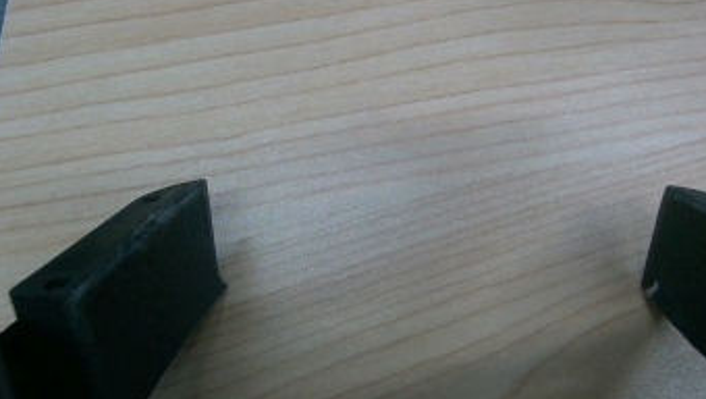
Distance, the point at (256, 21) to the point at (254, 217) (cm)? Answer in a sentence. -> The distance from the point at (256, 21) to the point at (254, 217) is 6.1 cm.
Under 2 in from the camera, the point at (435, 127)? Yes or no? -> No.
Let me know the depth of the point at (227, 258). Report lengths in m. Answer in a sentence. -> The depth of the point at (227, 258) is 0.104 m.
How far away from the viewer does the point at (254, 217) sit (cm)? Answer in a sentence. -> The point at (254, 217) has a depth from the camera of 10.7 cm.
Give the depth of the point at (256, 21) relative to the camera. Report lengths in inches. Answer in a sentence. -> The point at (256, 21) has a depth from the camera of 5.2 in.
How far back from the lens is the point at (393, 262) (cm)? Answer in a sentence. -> The camera is separated from the point at (393, 262) by 10.1 cm.
